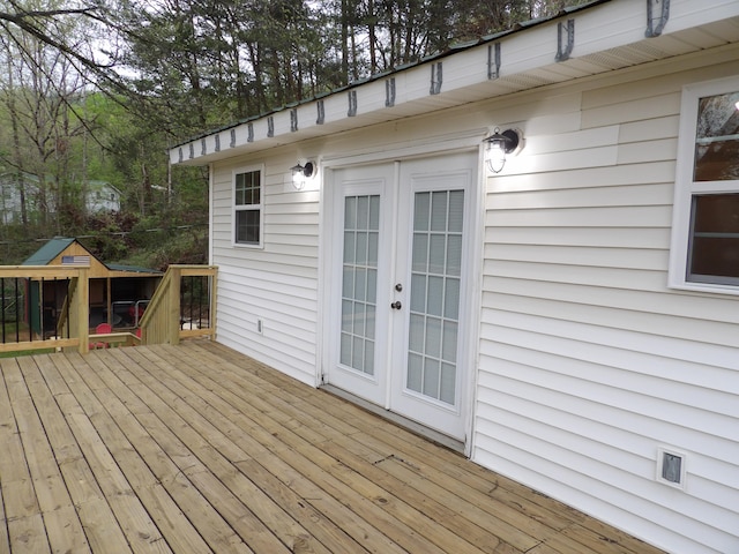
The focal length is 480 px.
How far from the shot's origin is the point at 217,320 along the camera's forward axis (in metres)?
6.11

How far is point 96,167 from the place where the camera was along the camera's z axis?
1773cm

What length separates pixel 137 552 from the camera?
1.99 metres

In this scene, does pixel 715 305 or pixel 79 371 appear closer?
pixel 715 305

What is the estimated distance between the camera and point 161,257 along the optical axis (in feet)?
47.4

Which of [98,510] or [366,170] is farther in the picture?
[366,170]

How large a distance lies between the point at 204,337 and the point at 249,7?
18.8 feet

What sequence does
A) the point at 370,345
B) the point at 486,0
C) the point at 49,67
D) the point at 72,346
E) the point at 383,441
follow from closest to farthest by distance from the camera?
1. the point at 383,441
2. the point at 370,345
3. the point at 72,346
4. the point at 486,0
5. the point at 49,67

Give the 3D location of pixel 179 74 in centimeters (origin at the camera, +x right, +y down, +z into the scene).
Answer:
(-349, -372, 874)

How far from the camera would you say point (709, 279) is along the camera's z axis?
201cm

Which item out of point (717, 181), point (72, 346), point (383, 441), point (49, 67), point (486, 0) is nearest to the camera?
point (717, 181)

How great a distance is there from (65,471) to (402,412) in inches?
85.0

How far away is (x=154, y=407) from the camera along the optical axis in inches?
145

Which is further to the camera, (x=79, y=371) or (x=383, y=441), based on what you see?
(x=79, y=371)

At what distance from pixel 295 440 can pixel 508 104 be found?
98.7 inches

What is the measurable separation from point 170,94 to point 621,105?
329 inches

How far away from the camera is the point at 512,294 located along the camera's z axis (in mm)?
2779

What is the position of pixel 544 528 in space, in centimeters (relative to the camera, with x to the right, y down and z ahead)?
(83, 120, 227)

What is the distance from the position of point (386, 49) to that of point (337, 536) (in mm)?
9306

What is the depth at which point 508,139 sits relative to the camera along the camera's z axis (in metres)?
2.75

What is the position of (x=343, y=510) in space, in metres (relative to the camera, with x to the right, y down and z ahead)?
(-0.13, 1.16, 2.37)

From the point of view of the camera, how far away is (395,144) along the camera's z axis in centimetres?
356

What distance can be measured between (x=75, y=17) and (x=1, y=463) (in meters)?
8.76
